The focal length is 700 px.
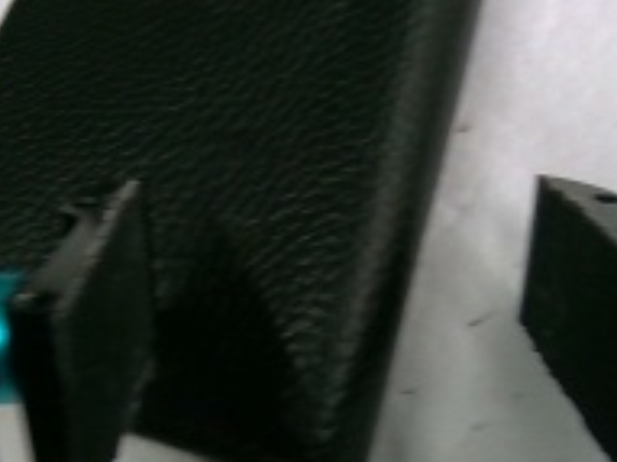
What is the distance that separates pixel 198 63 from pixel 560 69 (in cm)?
6.3

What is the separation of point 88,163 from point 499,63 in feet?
0.245

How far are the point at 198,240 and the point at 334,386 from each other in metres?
0.031

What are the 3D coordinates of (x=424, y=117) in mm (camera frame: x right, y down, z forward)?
(17, -17, 107)

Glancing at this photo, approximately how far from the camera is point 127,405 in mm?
82

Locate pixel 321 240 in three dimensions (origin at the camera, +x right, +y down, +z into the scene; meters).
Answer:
(0.002, 0.001, 0.100)

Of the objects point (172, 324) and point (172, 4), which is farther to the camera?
point (172, 4)

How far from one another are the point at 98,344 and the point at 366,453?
1.67 inches

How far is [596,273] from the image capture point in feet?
0.263

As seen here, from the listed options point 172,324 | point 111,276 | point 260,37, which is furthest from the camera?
point 260,37

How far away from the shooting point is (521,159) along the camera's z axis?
119mm

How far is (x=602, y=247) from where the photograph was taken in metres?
0.079

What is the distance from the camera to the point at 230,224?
106 millimetres

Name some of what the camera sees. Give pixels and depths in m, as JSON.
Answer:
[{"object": "case", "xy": [247, 50], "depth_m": 0.121}]

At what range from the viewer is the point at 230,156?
112mm

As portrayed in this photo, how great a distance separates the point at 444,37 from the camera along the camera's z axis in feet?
0.371

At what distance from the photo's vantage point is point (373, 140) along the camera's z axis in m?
0.105

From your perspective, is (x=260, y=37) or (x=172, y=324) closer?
(x=172, y=324)
